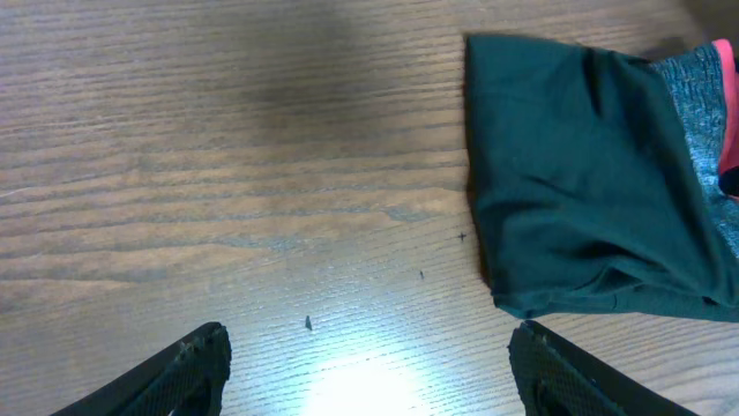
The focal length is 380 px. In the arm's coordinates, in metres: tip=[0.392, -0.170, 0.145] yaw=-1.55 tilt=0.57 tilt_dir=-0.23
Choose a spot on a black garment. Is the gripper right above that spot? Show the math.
Black garment: pixel (604, 243)
Where the gripper would land: (334, 282)
Error right in the picture ≈ 0.183 m
Error up in the picture ≈ 0.026 m
Picture right, in the arm's axes = (cos(yaw), sin(yaw)) = (cos(-1.55), sin(-1.55)) = (0.021, -1.000)
Picture up, in the arm's axes = (-sin(yaw), cos(yaw)) = (1.000, 0.021)
Move = error right × picture right + error up × picture up = 0.183 × (0.021, -1.000) + 0.026 × (1.000, 0.021) = (0.030, -0.182) m
Goal = tip + move = (0.392, -0.170) + (0.030, -0.182) = (0.422, -0.352) m
Length of the move = √(0.030² + (-0.182)²) = 0.184 m
Lined up (within 0.02 m)? 0.184 ≥ 0.02, so no
